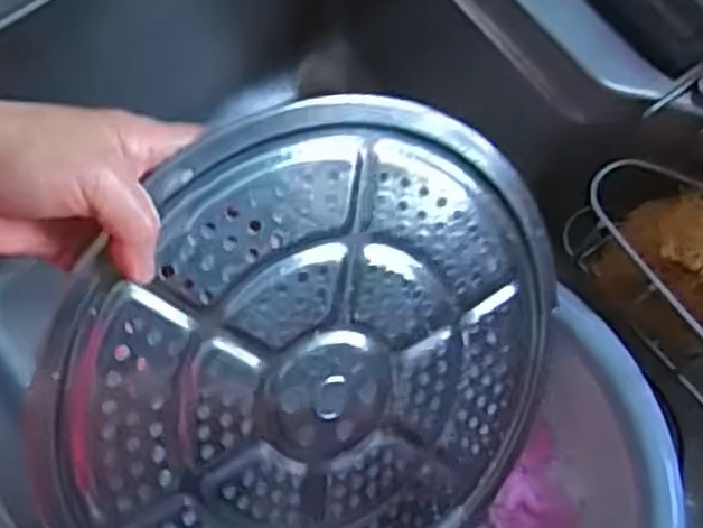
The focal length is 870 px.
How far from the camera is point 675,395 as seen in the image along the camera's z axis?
0.601m

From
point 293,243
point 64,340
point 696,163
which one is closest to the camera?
point 64,340

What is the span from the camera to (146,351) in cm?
38.3

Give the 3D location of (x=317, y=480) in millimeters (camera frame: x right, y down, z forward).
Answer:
(-18, 114, 454)

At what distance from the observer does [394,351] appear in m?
0.457

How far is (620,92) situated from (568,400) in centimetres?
18.6

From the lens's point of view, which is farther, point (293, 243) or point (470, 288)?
point (470, 288)

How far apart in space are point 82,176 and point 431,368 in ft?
0.740

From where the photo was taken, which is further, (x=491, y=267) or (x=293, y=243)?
(x=491, y=267)

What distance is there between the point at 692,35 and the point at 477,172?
14.3 cm

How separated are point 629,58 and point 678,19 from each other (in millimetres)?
31

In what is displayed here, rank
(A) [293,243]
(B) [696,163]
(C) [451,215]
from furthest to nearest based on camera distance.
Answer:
1. (B) [696,163]
2. (C) [451,215]
3. (A) [293,243]

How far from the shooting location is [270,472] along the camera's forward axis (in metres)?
0.438

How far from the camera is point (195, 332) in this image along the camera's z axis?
39.6 cm

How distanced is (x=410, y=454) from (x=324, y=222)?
0.151 metres

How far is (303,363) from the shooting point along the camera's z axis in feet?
1.410

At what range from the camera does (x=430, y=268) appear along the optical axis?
17.82 inches

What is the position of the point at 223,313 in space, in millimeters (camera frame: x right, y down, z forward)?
(-59, 23, 398)

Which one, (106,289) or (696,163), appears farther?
(696,163)

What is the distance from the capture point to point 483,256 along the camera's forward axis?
47.0 cm

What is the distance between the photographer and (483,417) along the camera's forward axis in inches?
19.88

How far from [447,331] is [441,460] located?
0.081 meters

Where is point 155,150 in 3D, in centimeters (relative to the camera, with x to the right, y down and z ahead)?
(-8.1, -4.6, 35.9)
